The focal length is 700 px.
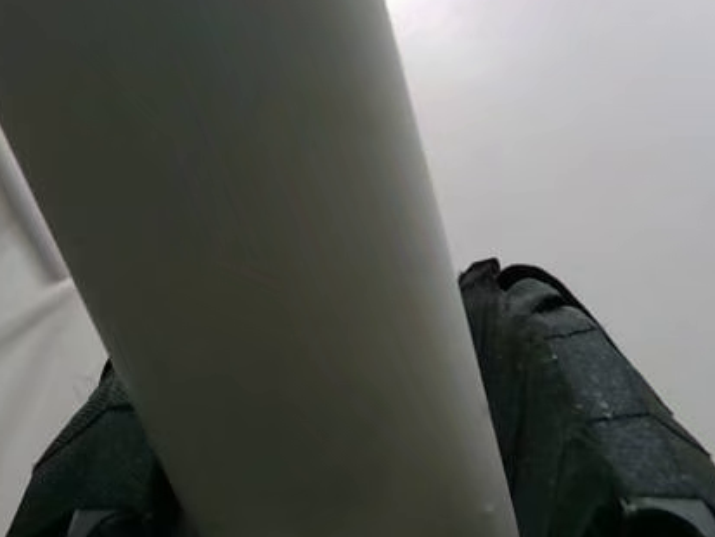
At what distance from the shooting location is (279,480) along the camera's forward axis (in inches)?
2.41

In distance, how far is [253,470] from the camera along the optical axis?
2.41 inches

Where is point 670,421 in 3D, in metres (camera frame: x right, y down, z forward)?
(0.028, 0.014, 0.067)

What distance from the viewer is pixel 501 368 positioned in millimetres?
77

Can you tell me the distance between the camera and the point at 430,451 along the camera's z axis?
63mm

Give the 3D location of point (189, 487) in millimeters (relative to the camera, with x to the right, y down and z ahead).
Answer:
(-15, 20, 63)

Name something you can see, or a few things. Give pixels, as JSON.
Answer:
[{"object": "leg", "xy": [231, 201]}]

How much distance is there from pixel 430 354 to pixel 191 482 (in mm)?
24

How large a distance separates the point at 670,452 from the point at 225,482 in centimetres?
3.8

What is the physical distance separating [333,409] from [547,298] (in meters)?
0.034

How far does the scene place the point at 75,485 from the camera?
0.201ft

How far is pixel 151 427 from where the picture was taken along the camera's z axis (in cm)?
6.2

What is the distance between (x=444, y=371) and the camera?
0.205 feet

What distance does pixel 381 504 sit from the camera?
63mm

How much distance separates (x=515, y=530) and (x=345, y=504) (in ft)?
0.057
